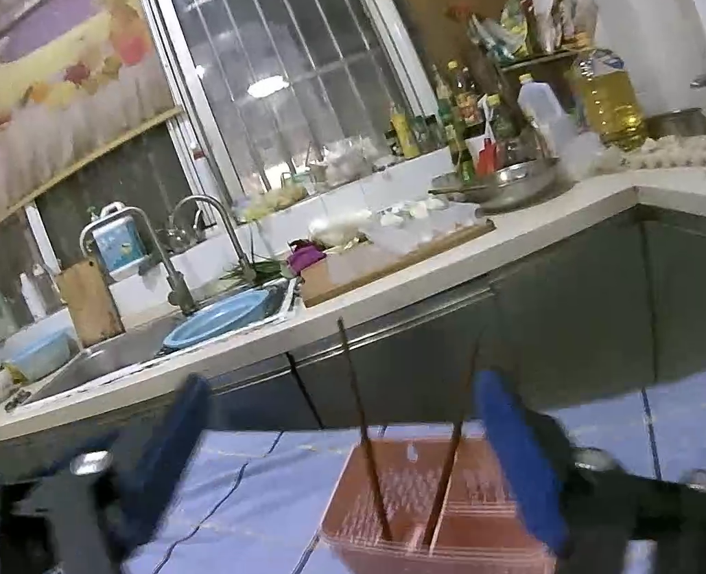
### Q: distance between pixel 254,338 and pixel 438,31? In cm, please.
108.8 cm

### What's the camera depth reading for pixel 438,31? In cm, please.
114.4 cm

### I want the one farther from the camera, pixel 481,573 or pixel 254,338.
Pixel 254,338

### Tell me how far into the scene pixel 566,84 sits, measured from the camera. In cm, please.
97.4 cm

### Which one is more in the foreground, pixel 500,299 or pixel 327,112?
Pixel 500,299

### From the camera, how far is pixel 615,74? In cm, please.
77.3 cm

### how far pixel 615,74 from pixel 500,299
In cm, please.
64.0 cm

